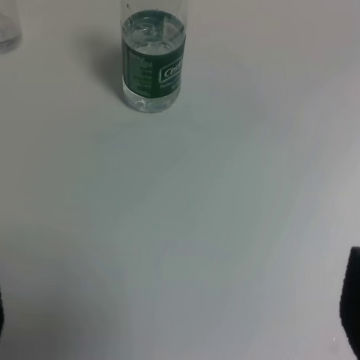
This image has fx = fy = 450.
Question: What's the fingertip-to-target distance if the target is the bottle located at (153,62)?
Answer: approximately 31.2 centimeters

